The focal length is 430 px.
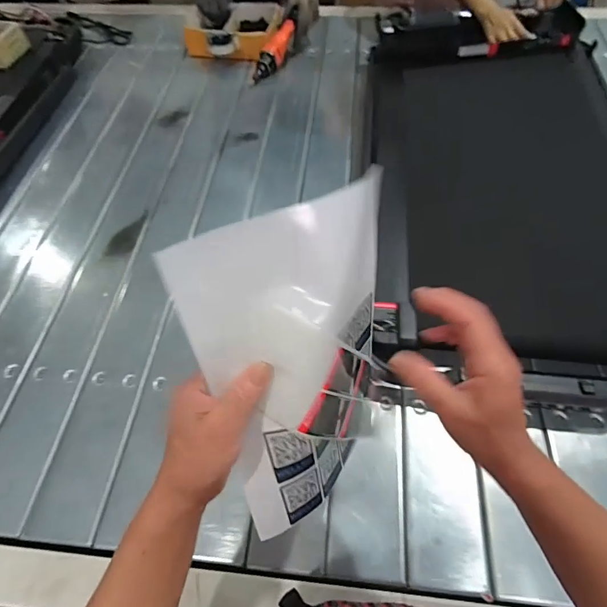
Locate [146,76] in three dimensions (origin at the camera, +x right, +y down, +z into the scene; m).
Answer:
(-0.462, -0.669, 1.260)

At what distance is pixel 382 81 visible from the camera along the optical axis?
3.397 feet

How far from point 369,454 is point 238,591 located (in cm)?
23.2

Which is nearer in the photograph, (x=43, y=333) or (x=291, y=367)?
(x=291, y=367)

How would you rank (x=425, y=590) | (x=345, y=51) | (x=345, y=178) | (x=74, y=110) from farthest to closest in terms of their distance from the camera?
(x=345, y=51) > (x=74, y=110) > (x=345, y=178) > (x=425, y=590)

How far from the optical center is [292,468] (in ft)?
1.107

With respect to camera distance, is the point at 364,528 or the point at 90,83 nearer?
the point at 364,528

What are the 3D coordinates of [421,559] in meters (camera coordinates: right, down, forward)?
(0.148, 0.321, 0.536)

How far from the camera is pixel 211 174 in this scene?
97.9 centimetres

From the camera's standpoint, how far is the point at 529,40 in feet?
3.453

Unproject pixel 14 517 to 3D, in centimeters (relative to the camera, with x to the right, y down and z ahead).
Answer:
(-39.1, 28.9, 57.8)

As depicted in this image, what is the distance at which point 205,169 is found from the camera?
3.246 feet

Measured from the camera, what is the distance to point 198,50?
4.155ft

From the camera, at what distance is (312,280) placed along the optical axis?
0.948ft

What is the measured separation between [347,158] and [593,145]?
475 mm

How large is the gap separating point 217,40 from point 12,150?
0.628 metres

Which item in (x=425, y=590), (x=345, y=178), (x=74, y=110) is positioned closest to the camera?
(x=425, y=590)

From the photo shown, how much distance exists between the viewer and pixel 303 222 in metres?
0.270

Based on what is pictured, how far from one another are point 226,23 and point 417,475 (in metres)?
1.345

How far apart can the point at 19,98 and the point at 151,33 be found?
0.552 metres

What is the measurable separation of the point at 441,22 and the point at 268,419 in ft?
4.156

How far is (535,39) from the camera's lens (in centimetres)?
103.7

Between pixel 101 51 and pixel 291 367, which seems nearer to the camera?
pixel 291 367
